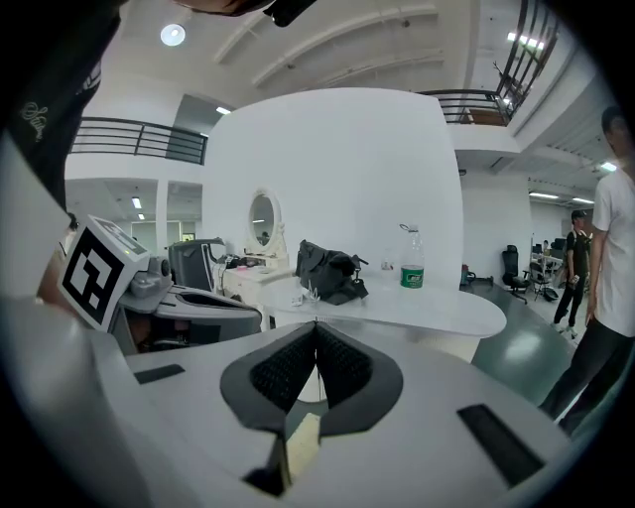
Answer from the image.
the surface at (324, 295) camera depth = 609 mm
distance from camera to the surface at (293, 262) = 1346 mm
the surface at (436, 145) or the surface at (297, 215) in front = the surface at (436, 145)
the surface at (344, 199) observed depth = 1031 mm
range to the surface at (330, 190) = 1086 mm
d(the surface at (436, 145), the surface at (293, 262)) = 1389 mm
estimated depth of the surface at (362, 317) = 501 mm
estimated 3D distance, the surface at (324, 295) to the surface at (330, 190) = 796 mm
